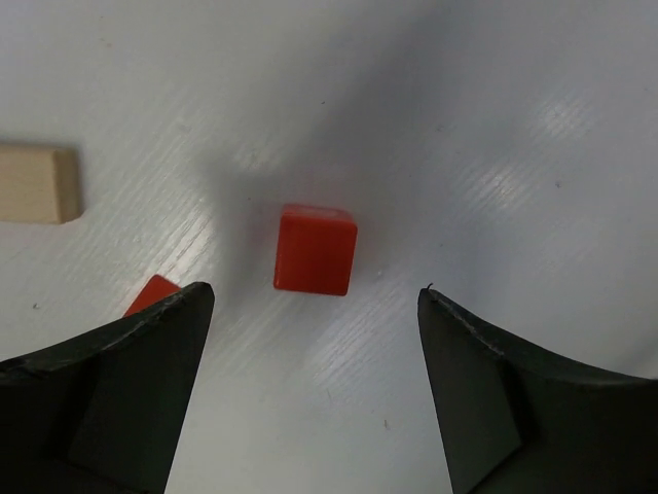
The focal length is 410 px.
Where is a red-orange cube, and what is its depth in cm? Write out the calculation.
Pixel: (316, 248)
Edges: (276, 245), (354, 255)
Size in pixels = sqrt((354 - 276)^2 + (255 - 245)^2) = 79 px
Physical size: about 2.9 cm
Distance = focal length * physical size / size in pixels = 410 * 2.9 / 79 = 15.1 cm
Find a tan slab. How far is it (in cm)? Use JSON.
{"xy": [39, 184], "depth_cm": 15.3}
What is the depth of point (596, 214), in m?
0.187
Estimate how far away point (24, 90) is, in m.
0.157
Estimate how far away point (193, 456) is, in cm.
20.6
